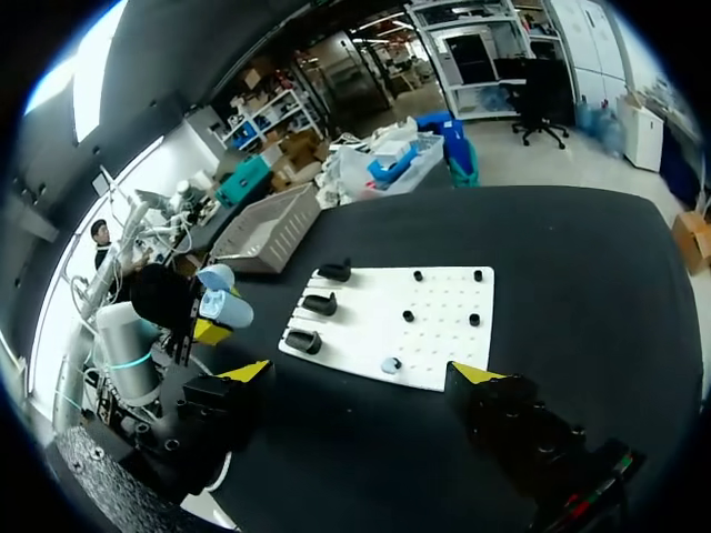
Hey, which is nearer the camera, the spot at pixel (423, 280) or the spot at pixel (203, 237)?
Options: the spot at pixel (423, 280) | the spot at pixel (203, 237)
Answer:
the spot at pixel (423, 280)
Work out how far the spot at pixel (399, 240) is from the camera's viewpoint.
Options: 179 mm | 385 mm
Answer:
385 mm
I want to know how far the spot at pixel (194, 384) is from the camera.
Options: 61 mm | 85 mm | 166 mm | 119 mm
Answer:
61 mm
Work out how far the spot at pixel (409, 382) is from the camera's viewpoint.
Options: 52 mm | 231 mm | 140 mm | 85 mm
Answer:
231 mm
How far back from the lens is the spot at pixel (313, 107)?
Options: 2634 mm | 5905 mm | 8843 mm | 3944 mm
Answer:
2634 mm
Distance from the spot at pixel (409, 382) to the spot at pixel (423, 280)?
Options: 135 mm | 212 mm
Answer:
135 mm
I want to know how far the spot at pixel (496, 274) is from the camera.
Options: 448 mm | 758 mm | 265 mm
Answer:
265 mm
